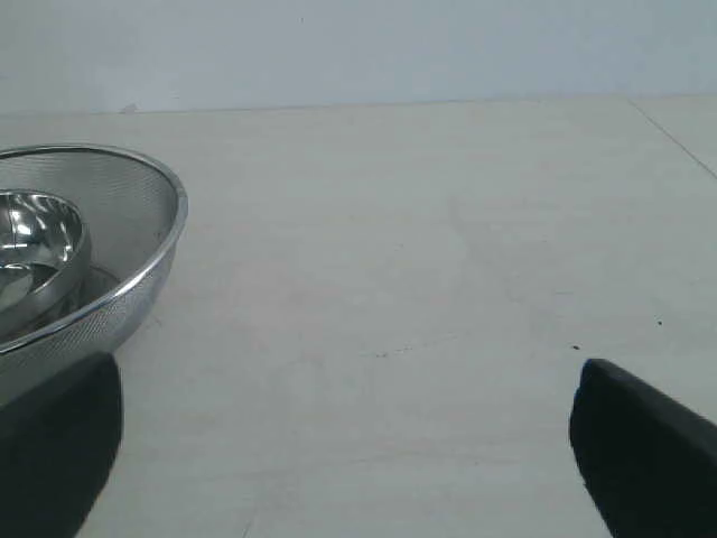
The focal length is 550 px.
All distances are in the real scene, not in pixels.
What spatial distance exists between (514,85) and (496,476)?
505mm

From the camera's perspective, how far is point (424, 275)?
15.72 inches

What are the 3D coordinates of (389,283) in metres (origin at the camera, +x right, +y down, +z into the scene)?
(0.023, 0.027, 0.393)

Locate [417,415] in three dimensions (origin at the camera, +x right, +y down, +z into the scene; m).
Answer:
(0.032, 0.092, 0.299)

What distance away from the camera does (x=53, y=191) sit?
417mm

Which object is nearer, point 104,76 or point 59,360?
point 59,360

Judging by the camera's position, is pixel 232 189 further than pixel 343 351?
Yes

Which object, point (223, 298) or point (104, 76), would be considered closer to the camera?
point (223, 298)

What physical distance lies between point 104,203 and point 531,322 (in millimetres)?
314

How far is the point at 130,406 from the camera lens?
0.309m

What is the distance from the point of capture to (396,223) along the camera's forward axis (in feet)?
1.501

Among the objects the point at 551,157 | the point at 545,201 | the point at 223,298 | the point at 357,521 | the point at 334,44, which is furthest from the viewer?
the point at 334,44

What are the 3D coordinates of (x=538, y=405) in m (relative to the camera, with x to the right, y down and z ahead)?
(0.099, 0.087, 0.303)

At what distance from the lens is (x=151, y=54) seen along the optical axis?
0.629 m

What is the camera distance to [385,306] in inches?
14.64

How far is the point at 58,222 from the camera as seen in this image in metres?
0.374

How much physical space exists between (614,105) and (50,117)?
0.671 metres

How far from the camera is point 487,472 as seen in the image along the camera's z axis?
271 millimetres

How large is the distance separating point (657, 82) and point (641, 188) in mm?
235

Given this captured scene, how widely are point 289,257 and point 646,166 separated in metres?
0.354

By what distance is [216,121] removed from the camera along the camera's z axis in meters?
0.650

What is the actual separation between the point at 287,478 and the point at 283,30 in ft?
1.622

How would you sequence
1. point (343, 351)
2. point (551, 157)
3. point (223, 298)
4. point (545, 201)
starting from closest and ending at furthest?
point (343, 351) < point (223, 298) < point (545, 201) < point (551, 157)
